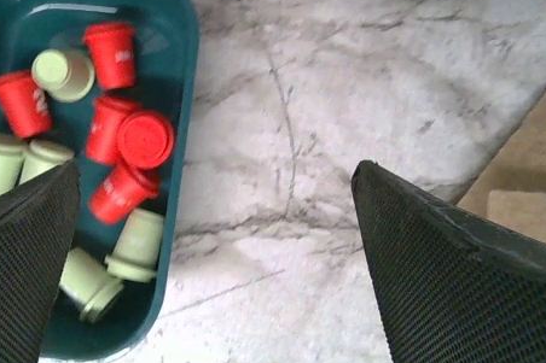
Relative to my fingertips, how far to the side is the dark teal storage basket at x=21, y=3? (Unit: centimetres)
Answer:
14.3 left
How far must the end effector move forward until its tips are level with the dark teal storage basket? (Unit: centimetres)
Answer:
20.5
